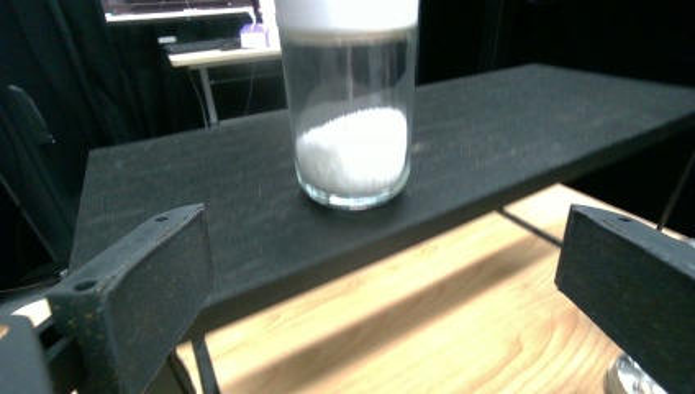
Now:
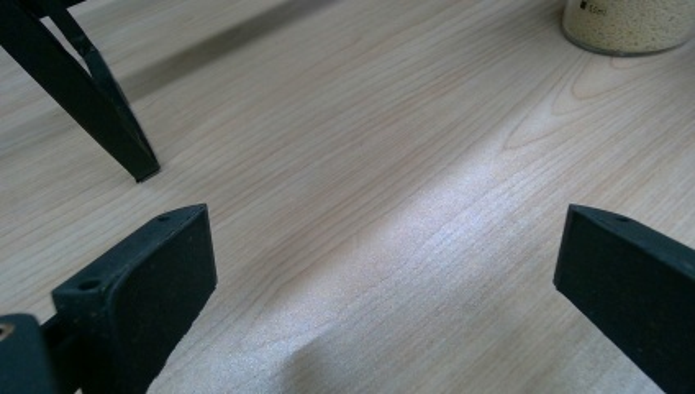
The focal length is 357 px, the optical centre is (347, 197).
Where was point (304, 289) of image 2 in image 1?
out of view
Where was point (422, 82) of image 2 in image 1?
out of view
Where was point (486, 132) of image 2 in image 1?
out of view
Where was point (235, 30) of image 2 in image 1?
[314, 350]
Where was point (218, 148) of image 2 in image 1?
out of view
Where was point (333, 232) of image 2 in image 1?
out of view
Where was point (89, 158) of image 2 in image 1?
out of view
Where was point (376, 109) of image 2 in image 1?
out of view
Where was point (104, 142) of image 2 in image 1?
out of view
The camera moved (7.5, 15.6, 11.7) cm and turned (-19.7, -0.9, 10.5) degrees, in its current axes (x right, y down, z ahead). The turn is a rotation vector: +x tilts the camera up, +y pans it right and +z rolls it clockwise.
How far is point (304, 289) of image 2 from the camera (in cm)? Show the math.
Same point in image 1: out of view, so can't triangulate
Depth ~ 12.7 cm
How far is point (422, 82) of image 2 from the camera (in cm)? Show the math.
Same point in image 1: out of view, so can't triangulate
Depth ~ 18.9 cm
